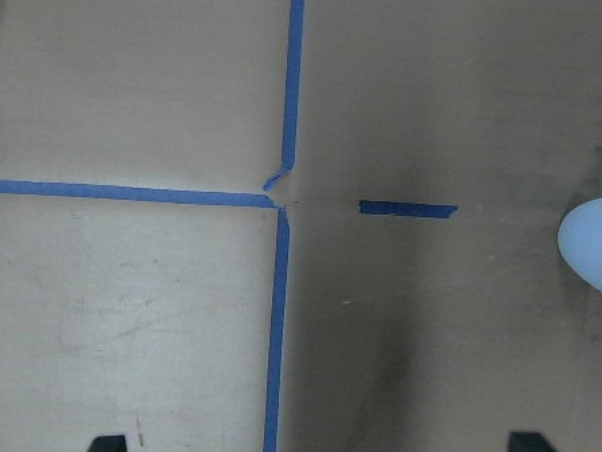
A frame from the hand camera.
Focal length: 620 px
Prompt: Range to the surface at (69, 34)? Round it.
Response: around 45 cm

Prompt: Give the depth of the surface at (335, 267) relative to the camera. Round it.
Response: around 48 cm

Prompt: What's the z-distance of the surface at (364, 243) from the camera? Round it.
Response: around 47 cm

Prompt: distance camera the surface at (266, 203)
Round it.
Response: around 47 cm

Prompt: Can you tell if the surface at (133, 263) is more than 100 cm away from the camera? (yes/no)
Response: no

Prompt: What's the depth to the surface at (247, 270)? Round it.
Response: around 47 cm

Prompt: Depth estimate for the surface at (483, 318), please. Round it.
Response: around 48 cm

